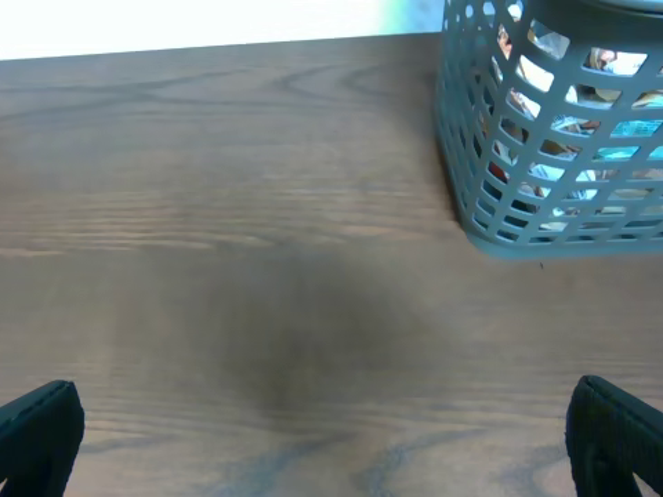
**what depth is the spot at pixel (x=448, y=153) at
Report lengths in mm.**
Maybe 485 mm.

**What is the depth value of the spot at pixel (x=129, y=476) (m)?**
About 0.334 m from the camera.

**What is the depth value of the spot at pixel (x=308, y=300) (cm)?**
The spot at pixel (x=308, y=300) sits about 42.0 cm away.

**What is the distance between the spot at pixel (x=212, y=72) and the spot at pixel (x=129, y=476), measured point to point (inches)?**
My estimate is 19.8 in.

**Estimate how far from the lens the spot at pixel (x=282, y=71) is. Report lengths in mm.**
607 mm from the camera.

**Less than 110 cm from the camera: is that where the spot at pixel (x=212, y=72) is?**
Yes

